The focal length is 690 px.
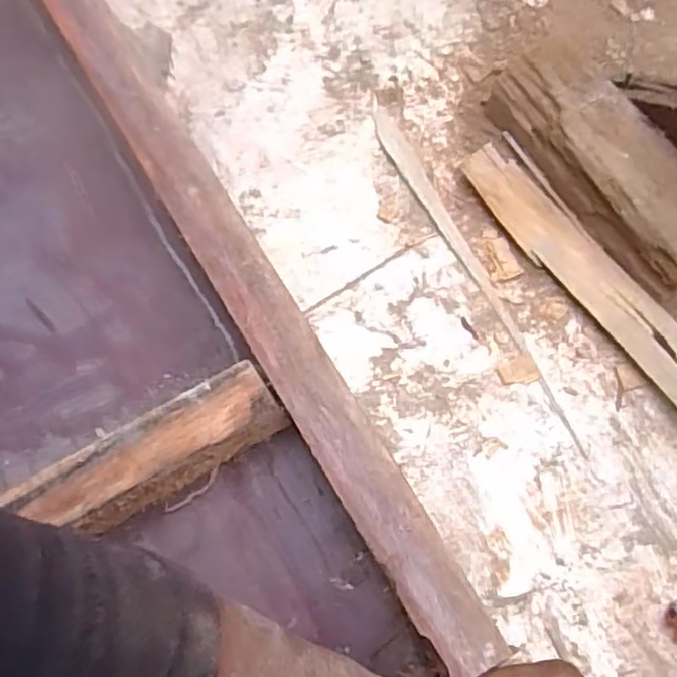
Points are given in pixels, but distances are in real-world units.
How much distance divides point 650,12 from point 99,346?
568 mm

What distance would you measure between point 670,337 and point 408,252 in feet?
0.71

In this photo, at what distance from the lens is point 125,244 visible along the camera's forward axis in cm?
51.7

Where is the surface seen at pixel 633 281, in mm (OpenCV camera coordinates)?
(236, -45, 552)

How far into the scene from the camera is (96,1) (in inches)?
20.46

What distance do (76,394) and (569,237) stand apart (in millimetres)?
399

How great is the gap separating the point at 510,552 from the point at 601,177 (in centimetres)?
29.5

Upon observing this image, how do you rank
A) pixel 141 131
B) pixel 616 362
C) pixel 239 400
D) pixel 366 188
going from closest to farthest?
pixel 239 400 < pixel 141 131 < pixel 616 362 < pixel 366 188

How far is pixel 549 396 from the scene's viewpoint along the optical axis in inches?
20.81

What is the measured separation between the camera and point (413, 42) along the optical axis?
64.7cm

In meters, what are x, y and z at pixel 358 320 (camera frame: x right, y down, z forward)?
(0.016, -0.013, 0.554)

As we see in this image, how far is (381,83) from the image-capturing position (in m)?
0.63

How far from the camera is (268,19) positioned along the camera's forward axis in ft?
2.15

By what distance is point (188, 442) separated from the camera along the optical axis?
1.336 feet

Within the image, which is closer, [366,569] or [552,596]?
[366,569]

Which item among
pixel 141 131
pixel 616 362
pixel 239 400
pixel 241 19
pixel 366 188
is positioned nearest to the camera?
pixel 239 400

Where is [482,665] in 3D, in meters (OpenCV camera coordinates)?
(0.075, 0.171, 0.345)

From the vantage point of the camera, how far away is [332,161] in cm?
60.4

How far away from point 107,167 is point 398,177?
232 mm

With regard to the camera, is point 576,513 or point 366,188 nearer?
point 576,513

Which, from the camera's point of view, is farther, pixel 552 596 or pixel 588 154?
pixel 588 154

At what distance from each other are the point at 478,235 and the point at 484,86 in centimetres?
14.3

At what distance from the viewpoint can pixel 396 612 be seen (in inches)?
16.25
